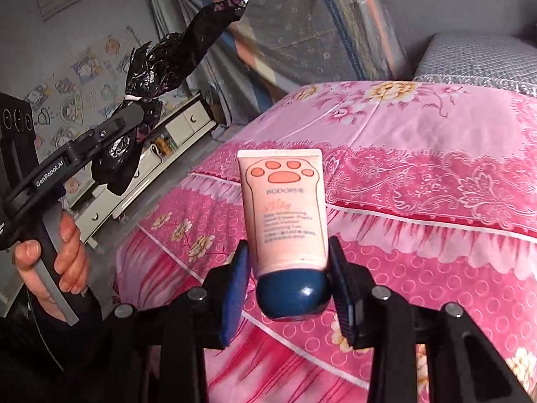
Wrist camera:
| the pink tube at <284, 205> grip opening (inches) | 1.5 |
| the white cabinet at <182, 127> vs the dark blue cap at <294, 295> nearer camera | dark blue cap |
